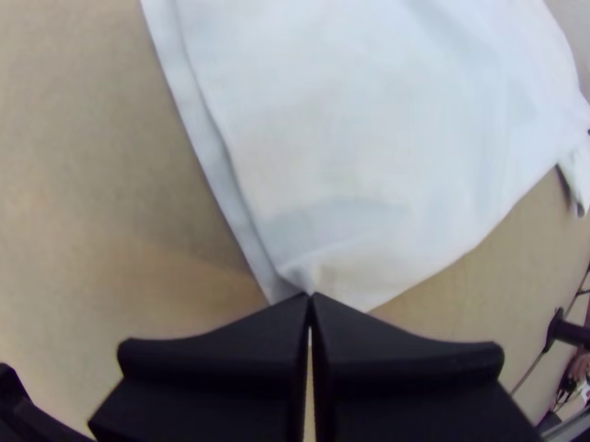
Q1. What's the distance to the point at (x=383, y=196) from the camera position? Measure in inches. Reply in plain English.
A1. 5.2 inches, roughly.

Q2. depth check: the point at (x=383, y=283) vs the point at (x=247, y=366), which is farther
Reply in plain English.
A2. It would be the point at (x=383, y=283).

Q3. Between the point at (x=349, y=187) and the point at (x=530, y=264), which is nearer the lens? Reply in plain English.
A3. the point at (x=349, y=187)

